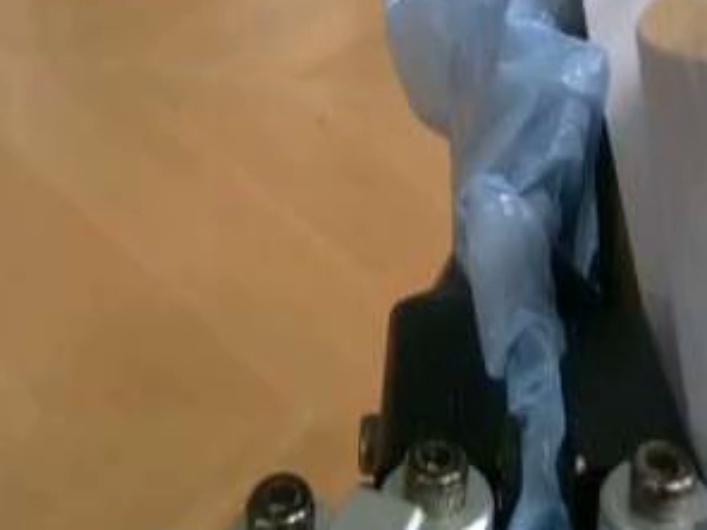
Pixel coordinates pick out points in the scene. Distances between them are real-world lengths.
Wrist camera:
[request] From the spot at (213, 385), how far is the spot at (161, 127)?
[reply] 28.1 cm.
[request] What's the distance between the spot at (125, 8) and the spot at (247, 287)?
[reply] 40.1 cm.
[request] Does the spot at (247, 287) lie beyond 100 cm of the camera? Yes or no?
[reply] No.
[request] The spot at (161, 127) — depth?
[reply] 82.5 cm.
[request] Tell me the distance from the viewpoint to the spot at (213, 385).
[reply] 62.7 cm.
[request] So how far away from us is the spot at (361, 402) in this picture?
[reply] 63.8 cm.
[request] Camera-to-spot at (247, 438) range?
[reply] 60.1 cm.
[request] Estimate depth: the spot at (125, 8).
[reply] 96.2 cm.
